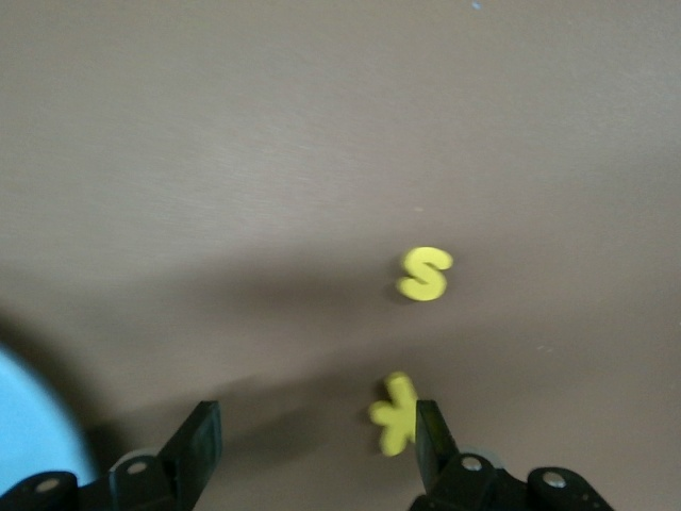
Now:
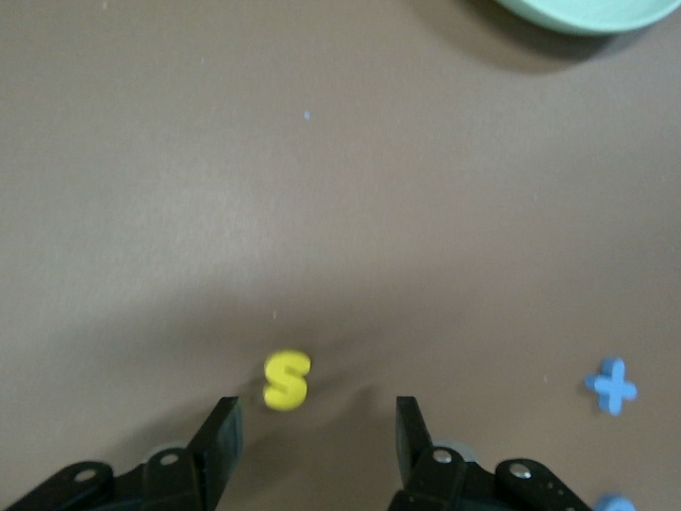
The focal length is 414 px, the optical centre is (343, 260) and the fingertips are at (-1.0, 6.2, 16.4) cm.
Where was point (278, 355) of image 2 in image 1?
[418, 250]
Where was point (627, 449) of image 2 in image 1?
out of view
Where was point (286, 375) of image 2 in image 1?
[427, 268]
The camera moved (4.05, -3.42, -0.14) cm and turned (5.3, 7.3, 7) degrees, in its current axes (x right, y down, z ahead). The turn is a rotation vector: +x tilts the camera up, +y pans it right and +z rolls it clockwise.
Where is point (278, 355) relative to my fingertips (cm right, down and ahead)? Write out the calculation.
In image 1: (418, 250)
Lens distortion: small
With the camera's turn undone = (418, 250) rotated by (-5.3, -7.3, -7) degrees = (365, 282)
Shift in x = 365 − 278 = 87 px
Pixels from centre = 365 − 343 = 22 px
Depth = (focal length × move right − pixels from centre × move ahead) ÷ shift = (414 × 4.05 − 22 × (-0.14)) ÷ 87 = (1676.7 − (-3.08)) ÷ 87 = 1679.78 ÷ 87 = 19.3 cm
Right of the camera = (x − centre x) × depth ÷ focal length = (278 − 343) × 19.3 ÷ 414 = -3.0 cm
Down from the camera = (y − centre y) × depth ÷ focal length = (355 − 260) × 19.3 ÷ 414 = 4.4 cm
From the fingertips = (right, down, depth) − fingertips = (-3.0, 4.4, 19.3) − (-1.0, 6.2, 16.4) = (-2.0, -1.8, 2.9) cm
If I closed now, would that point be between the fingertips? no
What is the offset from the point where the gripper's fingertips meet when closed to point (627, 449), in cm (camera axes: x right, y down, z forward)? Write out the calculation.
In image 1: out of view, so can't triangulate
Estimated depth ≈ 24.5 cm
Right of the camera ≈ 17.0 cm
Down from the camera ≈ 11.4 cm
From the fingertips = (right, down, depth) − fingertips = (17.0, 11.4, 24.5) − (-1.0, 6.2, 16.4) = (18.0, 5.2, 8.1) cm
If I closed now, would that point be between the fingertips? no
